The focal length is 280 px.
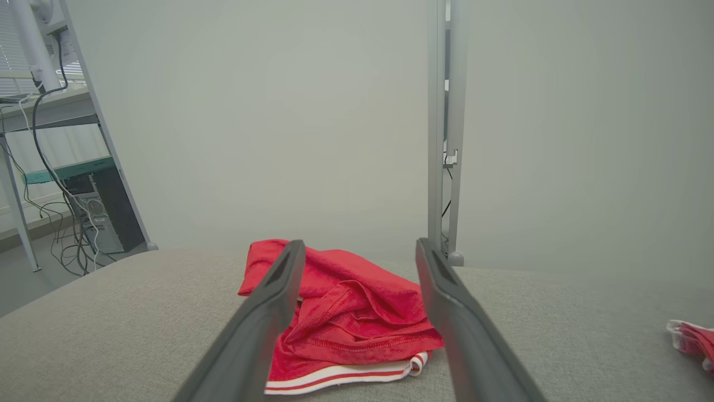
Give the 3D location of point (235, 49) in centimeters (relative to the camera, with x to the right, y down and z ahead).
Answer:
(-29.1, -36.7, 66.2)

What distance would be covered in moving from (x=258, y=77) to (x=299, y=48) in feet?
0.418

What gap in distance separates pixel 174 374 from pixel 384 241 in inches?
21.23

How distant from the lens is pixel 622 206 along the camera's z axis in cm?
54.7

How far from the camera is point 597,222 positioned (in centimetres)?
57.3

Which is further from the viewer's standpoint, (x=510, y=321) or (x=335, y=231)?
(x=335, y=231)

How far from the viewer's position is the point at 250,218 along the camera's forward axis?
0.815m

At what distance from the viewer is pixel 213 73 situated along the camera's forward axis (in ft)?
2.280

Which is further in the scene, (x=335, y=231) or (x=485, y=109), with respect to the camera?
(x=335, y=231)

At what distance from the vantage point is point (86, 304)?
390mm

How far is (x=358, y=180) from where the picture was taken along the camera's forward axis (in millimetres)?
694

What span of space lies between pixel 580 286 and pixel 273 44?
2.429 ft

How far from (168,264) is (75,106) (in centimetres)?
73.7

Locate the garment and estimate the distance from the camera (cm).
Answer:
(357, 312), 27.3 cm

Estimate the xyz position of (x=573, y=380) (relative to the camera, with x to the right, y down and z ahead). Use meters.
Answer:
(0.180, 0.148, 0.218)

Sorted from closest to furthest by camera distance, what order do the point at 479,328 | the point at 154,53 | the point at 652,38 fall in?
the point at 479,328
the point at 652,38
the point at 154,53

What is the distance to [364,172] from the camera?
68.5 cm

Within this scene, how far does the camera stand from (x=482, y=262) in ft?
2.251
